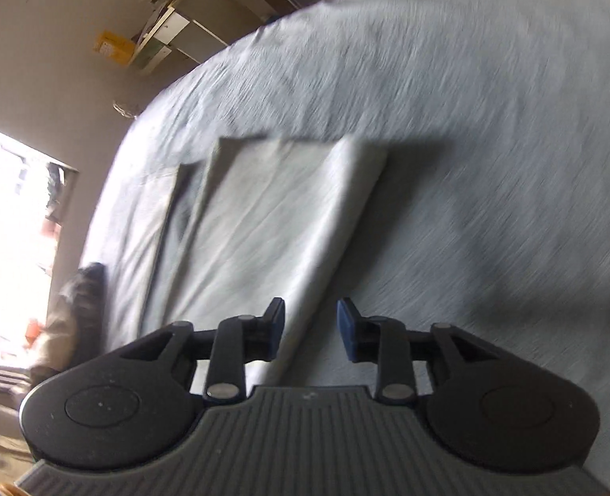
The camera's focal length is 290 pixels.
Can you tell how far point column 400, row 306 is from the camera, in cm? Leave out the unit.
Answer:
17.7
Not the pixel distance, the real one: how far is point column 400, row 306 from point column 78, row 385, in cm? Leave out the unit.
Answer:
17.1
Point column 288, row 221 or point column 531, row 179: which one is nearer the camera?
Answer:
point column 531, row 179
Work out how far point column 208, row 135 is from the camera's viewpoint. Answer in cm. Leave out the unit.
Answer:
42.0
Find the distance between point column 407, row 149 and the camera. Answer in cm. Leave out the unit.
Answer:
20.2
